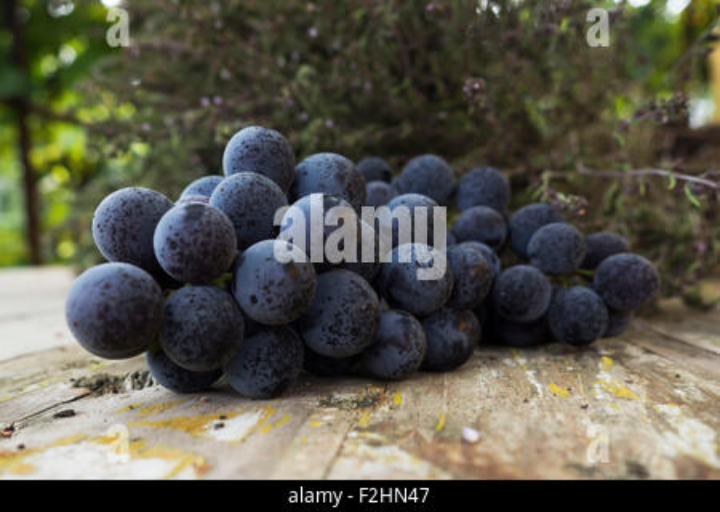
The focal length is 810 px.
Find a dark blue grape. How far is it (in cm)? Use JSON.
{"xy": [114, 311], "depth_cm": 14.1}
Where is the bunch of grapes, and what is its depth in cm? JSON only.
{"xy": [344, 304], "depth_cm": 15.8}
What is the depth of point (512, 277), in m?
0.19
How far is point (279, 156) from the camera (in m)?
0.17
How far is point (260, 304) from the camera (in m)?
0.15
